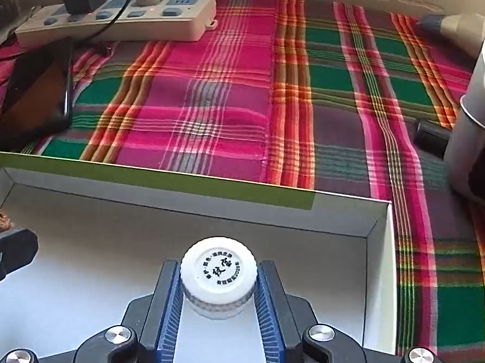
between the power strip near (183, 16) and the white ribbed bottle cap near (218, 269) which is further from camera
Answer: power strip
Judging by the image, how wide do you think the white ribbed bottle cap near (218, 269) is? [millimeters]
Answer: 26
